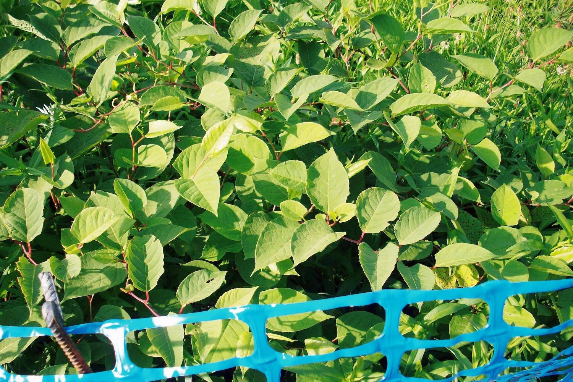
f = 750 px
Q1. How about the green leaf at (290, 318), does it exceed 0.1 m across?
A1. no

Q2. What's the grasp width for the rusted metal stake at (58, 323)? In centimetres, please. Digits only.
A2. 1.5

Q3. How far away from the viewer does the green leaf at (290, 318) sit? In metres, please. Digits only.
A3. 0.874

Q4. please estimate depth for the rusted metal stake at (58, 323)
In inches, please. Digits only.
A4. 26.9

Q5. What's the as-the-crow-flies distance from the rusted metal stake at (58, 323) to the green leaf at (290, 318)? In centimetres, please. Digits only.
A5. 28.8

